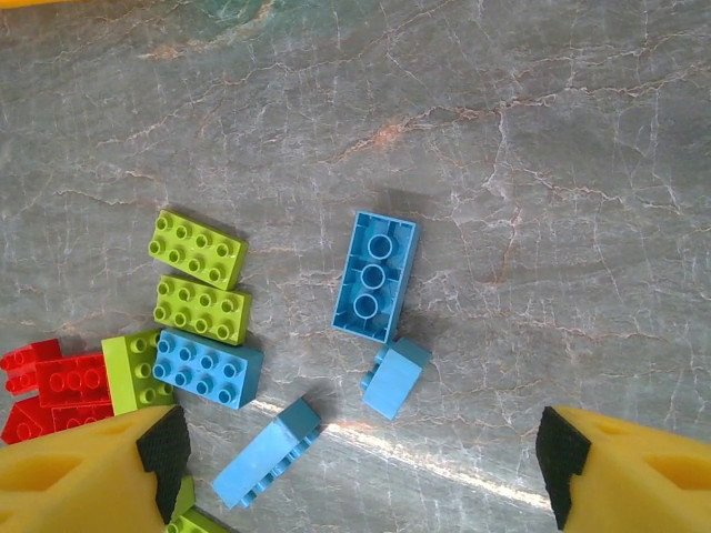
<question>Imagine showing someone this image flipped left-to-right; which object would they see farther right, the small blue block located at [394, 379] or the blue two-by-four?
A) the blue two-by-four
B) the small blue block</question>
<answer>A</answer>
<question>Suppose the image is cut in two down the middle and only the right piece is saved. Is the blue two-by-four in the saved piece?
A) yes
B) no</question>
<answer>B</answer>
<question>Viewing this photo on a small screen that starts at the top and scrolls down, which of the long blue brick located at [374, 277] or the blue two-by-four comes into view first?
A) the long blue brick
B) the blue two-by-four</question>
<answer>A</answer>
